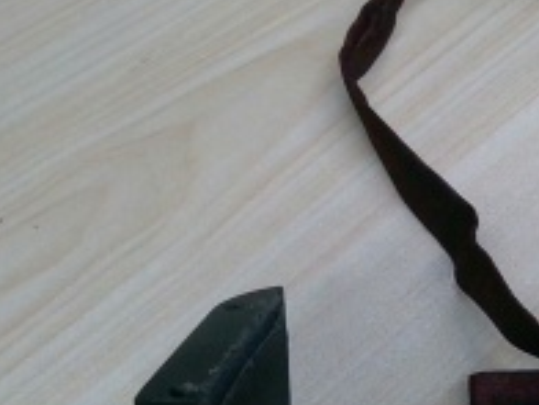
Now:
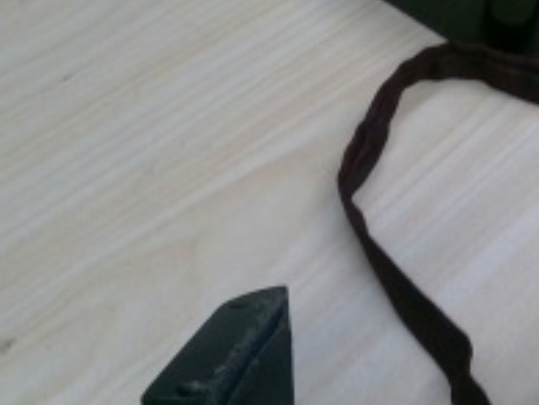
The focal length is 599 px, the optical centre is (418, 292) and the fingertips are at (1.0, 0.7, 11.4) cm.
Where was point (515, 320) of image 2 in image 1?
[526, 203]
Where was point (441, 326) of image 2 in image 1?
[446, 202]
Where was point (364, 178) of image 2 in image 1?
[369, 66]
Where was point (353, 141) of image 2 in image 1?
[355, 24]
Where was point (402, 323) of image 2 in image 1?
[405, 205]
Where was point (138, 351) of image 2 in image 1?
[129, 231]
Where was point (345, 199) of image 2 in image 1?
[349, 85]
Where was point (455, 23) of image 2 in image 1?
out of view
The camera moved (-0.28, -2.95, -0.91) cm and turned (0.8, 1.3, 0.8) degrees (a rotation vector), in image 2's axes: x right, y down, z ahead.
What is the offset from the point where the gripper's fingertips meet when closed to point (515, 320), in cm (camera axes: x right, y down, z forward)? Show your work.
Match in image 1: (526, 203)
Lens distortion: small
Corrected for the turn = (526, 203) rotated by (-0.8, -1.3, -0.8) degrees = (511, 210)
Parallax in y = 210 − 320 = -110 px
Pixels from centre = 210 − 292 = -82 px
Depth = (focal length × move down − pixels from centre × move ahead) ÷ parallax = (599 × (-2.95) − (-82) × (-0.91)) ÷ (-110) = (-1767.05 − 74.62) ÷ (-110) = -1841.67 ÷ (-110) = 16.7 cm
Right of the camera = (x − centre x) × depth ÷ focal length = (515 − 418) × 16.7 ÷ 599 = 2.7 cm
Down from the camera = (y − centre y) × depth ÷ focal length = (320 − 292) × 16.7 ÷ 599 = 0.8 cm
From the fingertips = (right, down, depth) − fingertips = (2.7, 0.8, 16.7) − (1.0, 0.7, 11.4) = (1.7, 0.1, 5.3) cm
Is that point where the fingertips would close? no
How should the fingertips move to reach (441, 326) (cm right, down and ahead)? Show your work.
Match in image 1: (446, 202)
Lens distortion: small
Corrected for the turn = (446, 202) rotated by (-0.8, -1.3, -0.8) degrees = (431, 210)
Parallax in y = 210 − 326 = -116 px
Pixels from centre = 210 − 292 = -82 px
Depth = (focal length × move down − pixels from centre × move ahead) ÷ parallax = (599 × (-2.95) − (-82) × (-0.91)) ÷ (-116) = (-1767.05 − 74.62) ÷ (-116) = -1841.67 ÷ (-116) = 15.9 cm
Right of the camera = (x − centre x) × depth ÷ focal length = (441 − 418) × 15.9 ÷ 599 = 0.6 cm
Down from the camera = (y − centre y) × depth ÷ focal length = (326 − 292) × 15.9 ÷ 599 = 0.9 cm
From the fingertips = (right, down, depth) − fingertips = (0.6, 0.9, 15.9) − (1.0, 0.7, 11.4) = (-0.4, 0.2, 4.5) cm
Is that point where the fingertips would close? no
